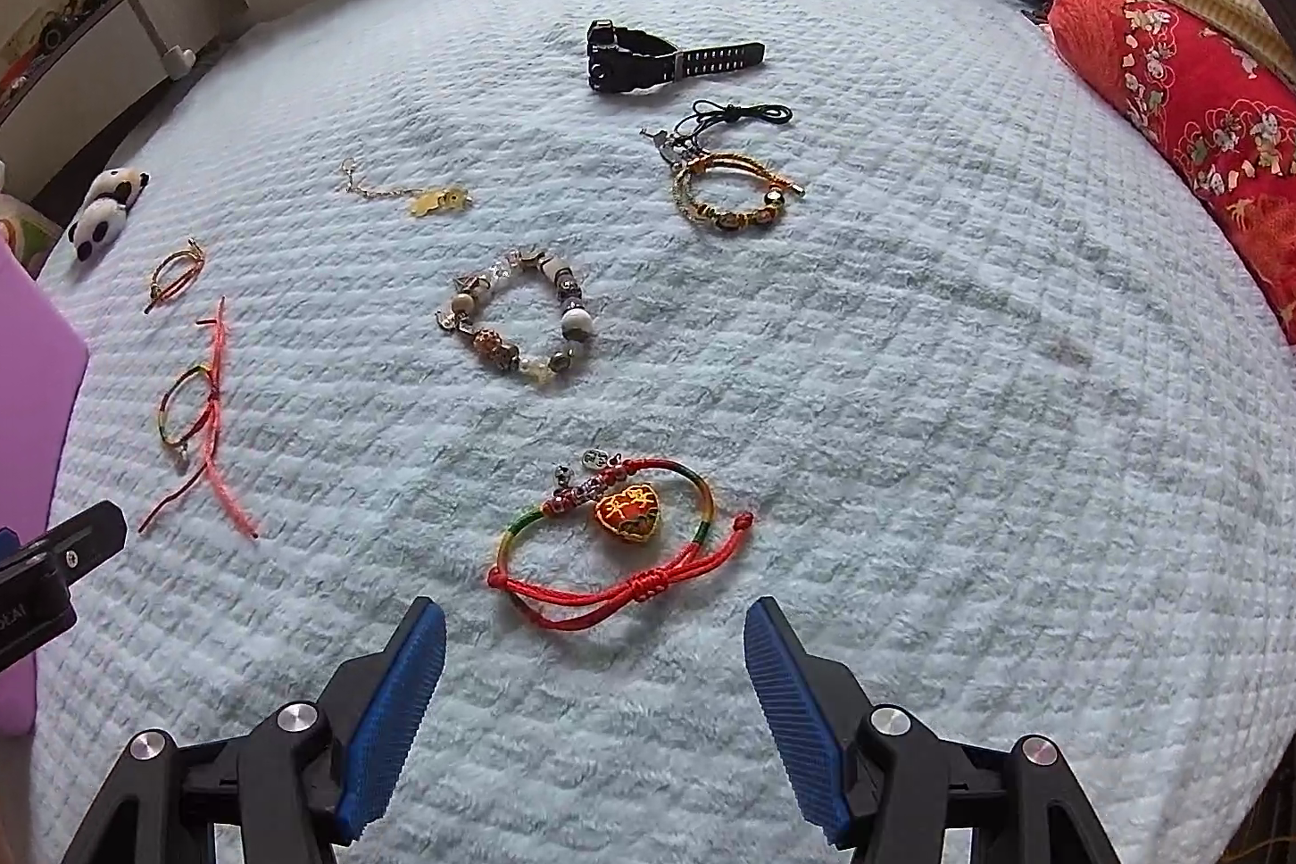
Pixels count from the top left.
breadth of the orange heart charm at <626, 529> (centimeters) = 1.9
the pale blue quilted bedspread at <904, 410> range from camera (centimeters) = 17.9
